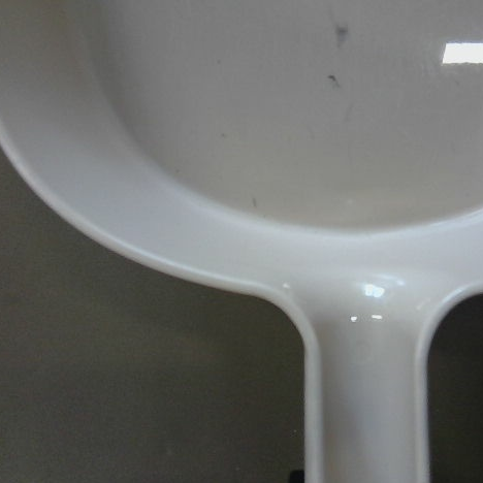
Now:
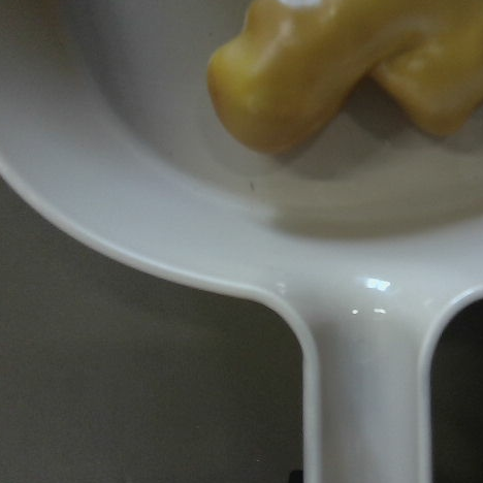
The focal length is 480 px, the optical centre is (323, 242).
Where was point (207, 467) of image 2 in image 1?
[250, 435]
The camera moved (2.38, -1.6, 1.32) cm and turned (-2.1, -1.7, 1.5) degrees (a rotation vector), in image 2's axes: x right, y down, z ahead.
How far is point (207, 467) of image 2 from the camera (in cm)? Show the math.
Match in image 1: (250, 435)
Lens distortion: small
Corrected for the turn = (250, 435) rotated by (2.1, 1.7, -1.5) degrees = (270, 416)
Parallax in x = 270 - 207 = 63 px
Pixels from centre = 270 - 323 = -53 px
Depth = (focal length * move right - pixels from centre * move ahead) / parallax = (480 * 2.38 - (-53) * 1.32) / 63 = (1142.4 - (-69.96)) / 63 = 1212.36 / 63 = 19.2 cm
